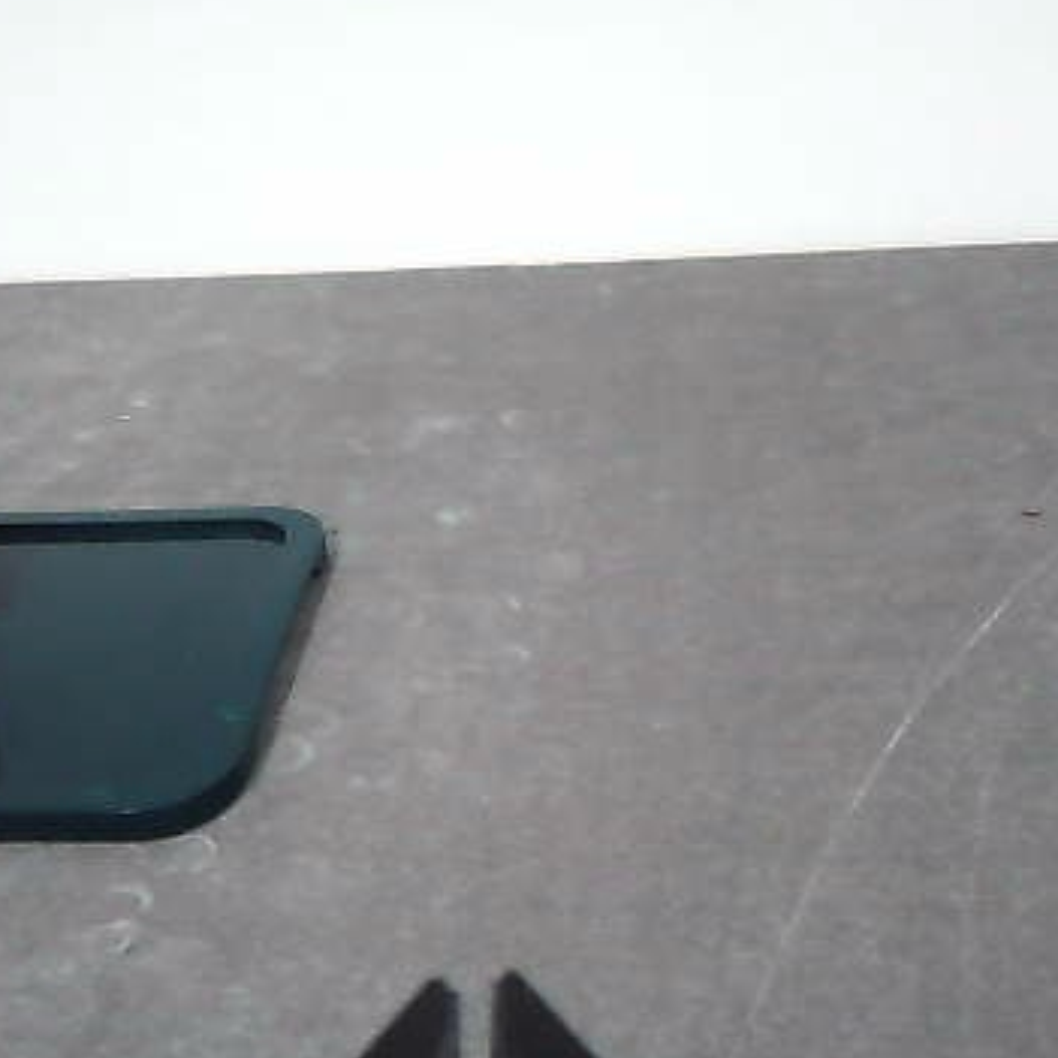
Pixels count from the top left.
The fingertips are 11.4 centimeters off the work surface.
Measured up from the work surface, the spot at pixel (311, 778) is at 0.0 centimeters.
